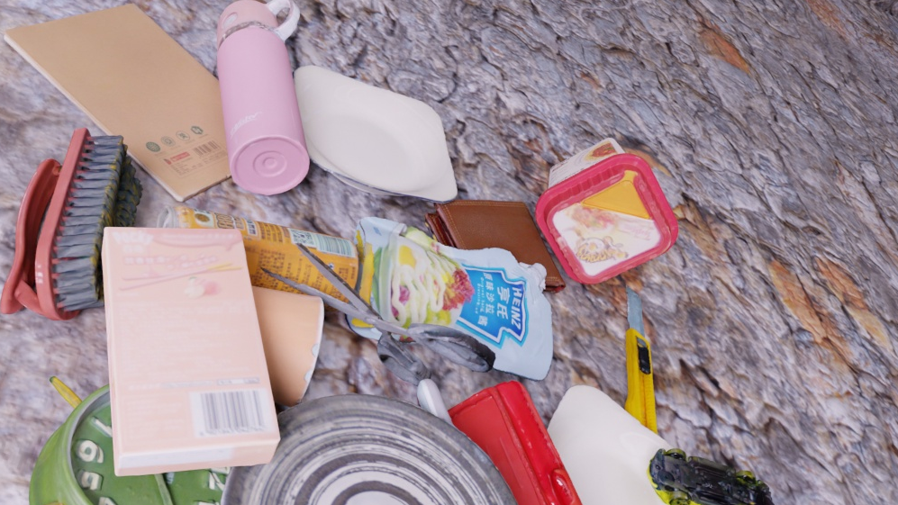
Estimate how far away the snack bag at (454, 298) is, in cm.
69.3
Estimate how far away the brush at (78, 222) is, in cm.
55.3
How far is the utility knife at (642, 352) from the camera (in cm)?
78.9
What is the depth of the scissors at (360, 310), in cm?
57.6
